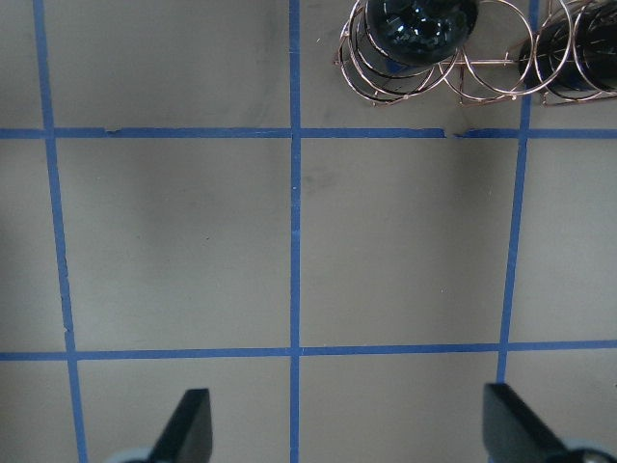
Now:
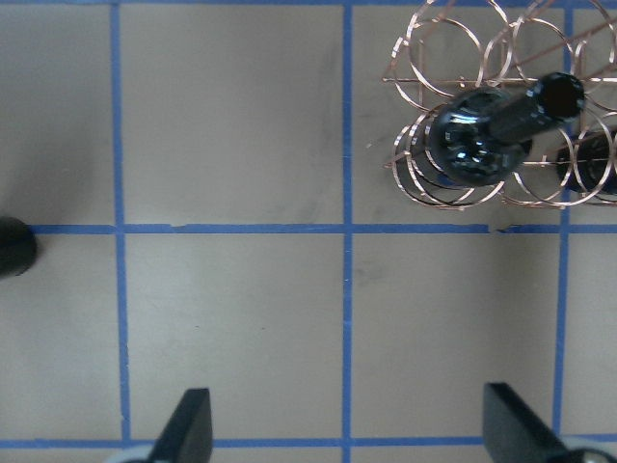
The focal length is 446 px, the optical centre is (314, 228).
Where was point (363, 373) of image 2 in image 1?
[313, 284]
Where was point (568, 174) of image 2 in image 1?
[527, 66]
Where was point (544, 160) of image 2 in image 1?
[506, 58]
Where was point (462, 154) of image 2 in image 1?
[401, 27]
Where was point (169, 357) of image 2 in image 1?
[111, 269]
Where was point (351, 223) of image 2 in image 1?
[299, 127]
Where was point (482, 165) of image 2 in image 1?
[423, 38]
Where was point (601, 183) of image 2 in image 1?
[557, 70]
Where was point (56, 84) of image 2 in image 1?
out of view
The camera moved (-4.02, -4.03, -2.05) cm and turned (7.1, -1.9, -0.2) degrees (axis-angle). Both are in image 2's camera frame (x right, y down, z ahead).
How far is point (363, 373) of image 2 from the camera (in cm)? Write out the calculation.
In image 1: (313, 284)
Lens distortion: small
Corrected for the turn = (313, 284) rotated by (-7.1, 1.9, 0.2) degrees = (328, 341)
Disparity in x = 328 - 363 = -35 px
Pixels from centre = 328 - 314 = 14 px
Depth = (focal length · move right - pixels from centre · move ahead) / disparity = (446 · (-4.02) - 14 · (-2.05)) / (-35) = (-1792.92 - (-28.7)) / (-35) = -1764.22 / (-35) = 50.4 cm
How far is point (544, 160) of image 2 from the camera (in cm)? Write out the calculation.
In image 1: (506, 58)
Lens distortion: small
Corrected for the turn = (506, 58) rotated by (-7.1, 1.9, 0.2) degrees = (517, 117)
Disparity in y = 117 - 160 = -43 px
Pixels from centre = 117 - 228 = -111 px
Depth = (focal length · move down - pixels from centre · move ahead) / disparity = (446 · (-4.03) - (-111) · (-2.05)) / (-43) = (-1797.38 - 227.55) / (-43) = -2024.93 / (-43) = 47.1 cm
